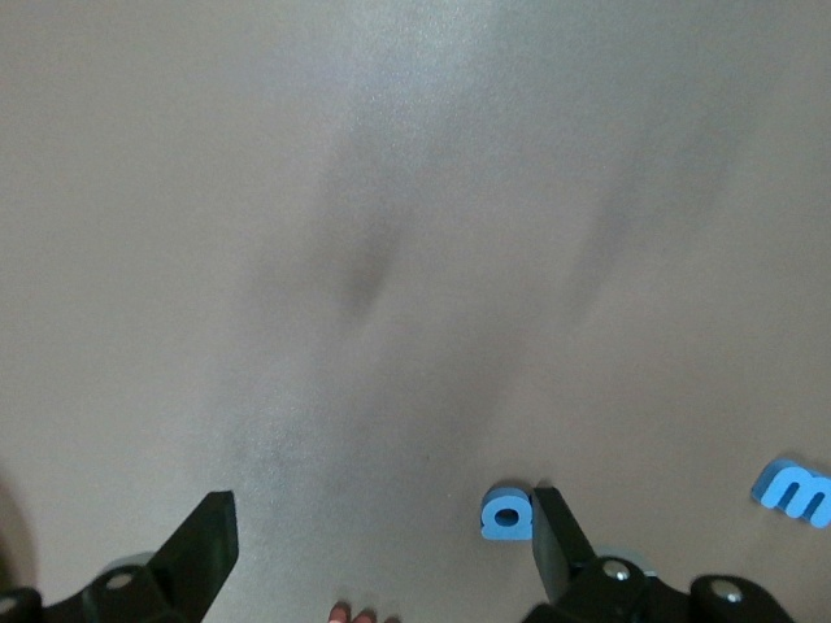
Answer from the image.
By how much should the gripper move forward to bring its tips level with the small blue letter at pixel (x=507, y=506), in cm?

About 6 cm

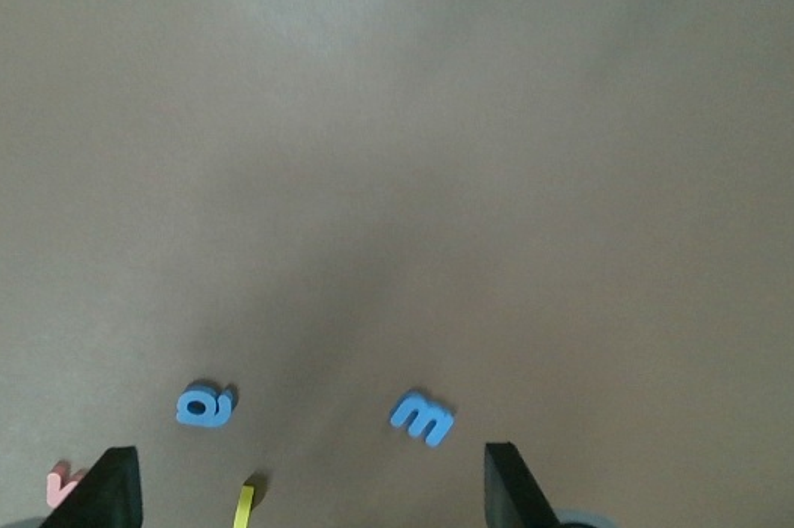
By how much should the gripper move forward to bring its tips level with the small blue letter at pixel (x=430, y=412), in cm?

About 19 cm

